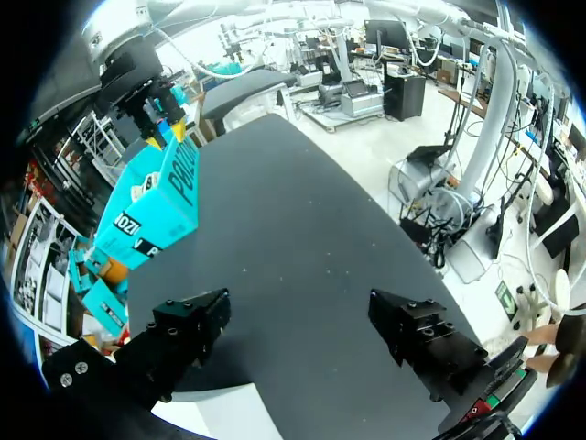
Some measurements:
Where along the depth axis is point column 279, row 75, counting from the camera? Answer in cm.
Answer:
Depth: 116.2 cm.
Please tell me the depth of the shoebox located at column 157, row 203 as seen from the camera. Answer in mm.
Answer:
Somewhere near 319 mm.
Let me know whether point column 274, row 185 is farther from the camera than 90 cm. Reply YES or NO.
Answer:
NO
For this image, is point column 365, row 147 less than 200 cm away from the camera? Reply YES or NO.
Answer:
YES
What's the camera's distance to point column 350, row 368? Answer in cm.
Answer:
21.5 cm from the camera.
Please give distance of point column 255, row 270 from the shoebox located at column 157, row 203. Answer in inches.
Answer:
approx 9.8 in
